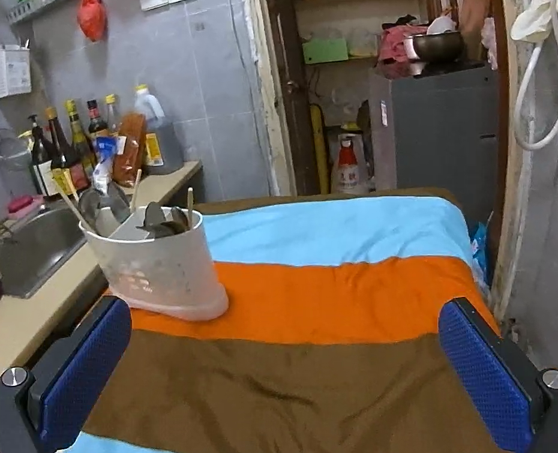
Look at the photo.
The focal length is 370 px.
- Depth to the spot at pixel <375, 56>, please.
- That's 192.8 cm.
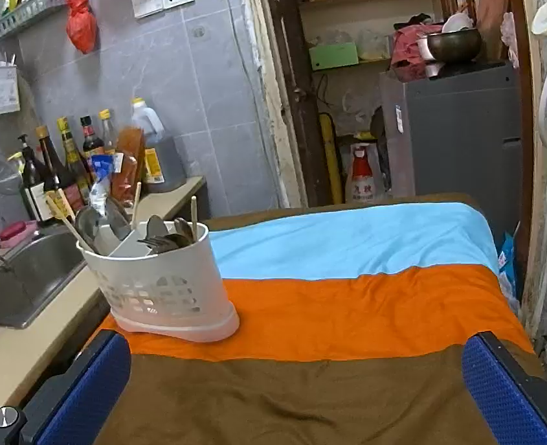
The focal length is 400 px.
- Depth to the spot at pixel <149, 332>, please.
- That's 47.5 cm.
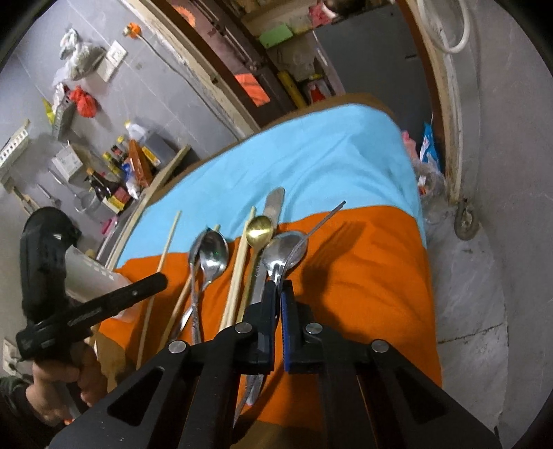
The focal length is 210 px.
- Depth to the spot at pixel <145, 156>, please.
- That's 67.5 cm.
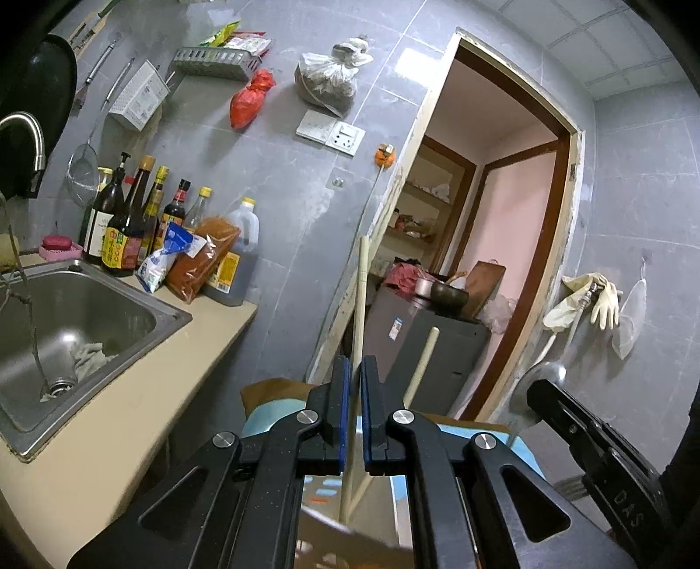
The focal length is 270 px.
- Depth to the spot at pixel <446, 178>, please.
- That's 200.8 cm.
